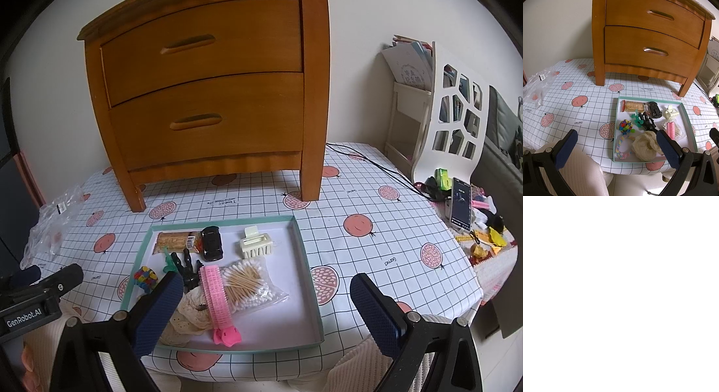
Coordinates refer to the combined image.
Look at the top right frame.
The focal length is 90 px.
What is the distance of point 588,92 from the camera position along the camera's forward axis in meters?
0.43

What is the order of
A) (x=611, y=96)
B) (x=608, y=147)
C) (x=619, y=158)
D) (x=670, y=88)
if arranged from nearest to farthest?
(x=619, y=158) < (x=608, y=147) < (x=611, y=96) < (x=670, y=88)

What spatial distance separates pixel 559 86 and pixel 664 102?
0.58 m

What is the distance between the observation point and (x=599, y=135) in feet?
0.95

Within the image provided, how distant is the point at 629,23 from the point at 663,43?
0.473ft

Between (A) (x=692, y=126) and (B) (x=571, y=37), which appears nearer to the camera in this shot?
(A) (x=692, y=126)

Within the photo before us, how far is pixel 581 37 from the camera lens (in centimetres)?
61.3

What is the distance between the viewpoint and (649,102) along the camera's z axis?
1.224 ft

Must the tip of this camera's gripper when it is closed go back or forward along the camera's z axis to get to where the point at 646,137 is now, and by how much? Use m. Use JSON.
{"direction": "forward", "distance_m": 0.104}

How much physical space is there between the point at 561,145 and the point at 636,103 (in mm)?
313

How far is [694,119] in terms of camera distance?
13.97 inches

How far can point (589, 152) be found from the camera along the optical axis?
0.24 meters

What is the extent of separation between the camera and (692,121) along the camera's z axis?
1.138 ft

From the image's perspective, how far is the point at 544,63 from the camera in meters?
0.73

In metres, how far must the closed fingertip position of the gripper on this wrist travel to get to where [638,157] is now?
0.17

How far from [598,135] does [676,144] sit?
26.5 cm

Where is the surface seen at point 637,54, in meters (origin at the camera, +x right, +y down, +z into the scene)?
(0.067, -0.173, 0.331)

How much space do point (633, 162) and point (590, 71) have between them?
56.8cm

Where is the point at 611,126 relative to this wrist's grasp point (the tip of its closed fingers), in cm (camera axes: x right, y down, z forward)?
(-2.9, 5.8, 18.8)

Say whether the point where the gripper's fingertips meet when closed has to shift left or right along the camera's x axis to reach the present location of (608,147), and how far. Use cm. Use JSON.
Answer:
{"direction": "left", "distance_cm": 3.0}

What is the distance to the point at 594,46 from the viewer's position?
0.32m

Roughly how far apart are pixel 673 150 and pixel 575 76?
60.1cm

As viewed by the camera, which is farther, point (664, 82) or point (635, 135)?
point (664, 82)

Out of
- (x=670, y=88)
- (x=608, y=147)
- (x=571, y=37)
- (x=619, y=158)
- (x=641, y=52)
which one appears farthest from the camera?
(x=571, y=37)

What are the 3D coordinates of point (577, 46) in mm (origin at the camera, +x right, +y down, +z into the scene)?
(-378, -464, 667)

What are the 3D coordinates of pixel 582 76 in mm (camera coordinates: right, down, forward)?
(-240, -138, 530)

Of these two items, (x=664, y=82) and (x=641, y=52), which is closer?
(x=641, y=52)
